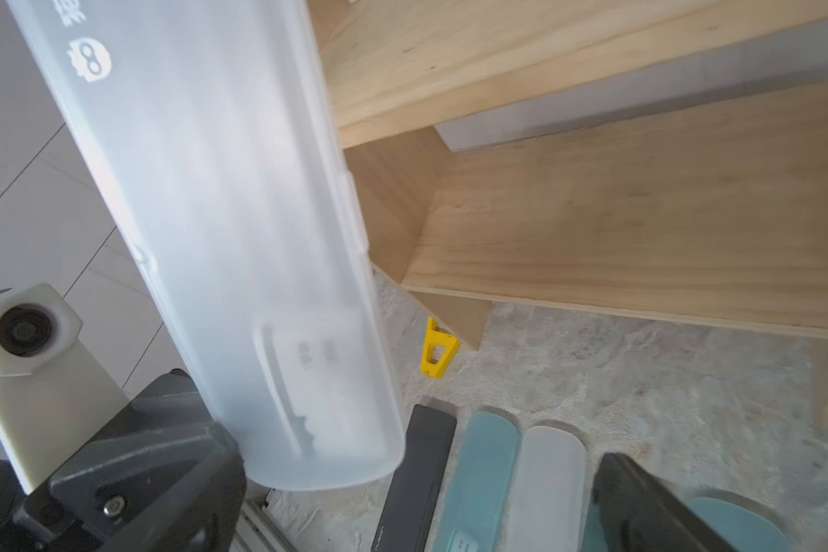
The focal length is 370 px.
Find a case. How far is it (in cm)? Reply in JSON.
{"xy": [200, 189], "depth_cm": 10.5}
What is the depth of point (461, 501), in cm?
51.4
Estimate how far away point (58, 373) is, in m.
0.19
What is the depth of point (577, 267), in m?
0.34
